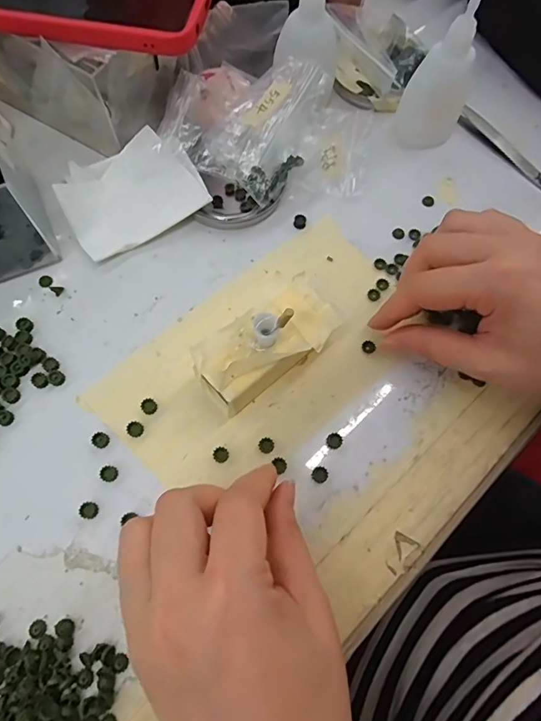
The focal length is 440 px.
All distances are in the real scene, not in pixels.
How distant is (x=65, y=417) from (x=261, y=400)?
0.379ft

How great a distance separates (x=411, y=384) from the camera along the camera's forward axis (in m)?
0.267

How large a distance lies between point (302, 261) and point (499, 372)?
140mm

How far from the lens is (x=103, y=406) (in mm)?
258

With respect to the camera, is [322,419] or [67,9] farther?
[67,9]

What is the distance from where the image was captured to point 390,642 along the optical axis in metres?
0.299

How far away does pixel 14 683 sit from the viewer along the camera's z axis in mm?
204

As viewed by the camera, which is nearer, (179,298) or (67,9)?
(179,298)

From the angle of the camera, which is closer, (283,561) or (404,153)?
(283,561)

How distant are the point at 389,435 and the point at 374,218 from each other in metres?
0.152

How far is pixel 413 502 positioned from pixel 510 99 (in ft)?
1.075

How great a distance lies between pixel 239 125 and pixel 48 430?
22.3 centimetres

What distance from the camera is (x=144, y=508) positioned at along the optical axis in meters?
0.238

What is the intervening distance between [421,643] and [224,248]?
0.974 feet

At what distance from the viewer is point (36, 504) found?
238 mm

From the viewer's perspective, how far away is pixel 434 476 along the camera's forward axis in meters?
0.248

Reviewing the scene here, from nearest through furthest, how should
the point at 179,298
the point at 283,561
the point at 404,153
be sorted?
the point at 283,561 → the point at 179,298 → the point at 404,153

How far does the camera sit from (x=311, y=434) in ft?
0.836

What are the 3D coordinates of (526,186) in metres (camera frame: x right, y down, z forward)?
(0.189, -0.129, 0.325)

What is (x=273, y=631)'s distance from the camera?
14.4 centimetres

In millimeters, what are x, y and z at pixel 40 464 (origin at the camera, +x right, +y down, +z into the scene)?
(-130, 58, 246)

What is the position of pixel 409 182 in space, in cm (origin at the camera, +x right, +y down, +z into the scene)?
(10.1, -13.0, 32.0)

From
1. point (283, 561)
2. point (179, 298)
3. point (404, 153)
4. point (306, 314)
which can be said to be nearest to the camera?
point (283, 561)
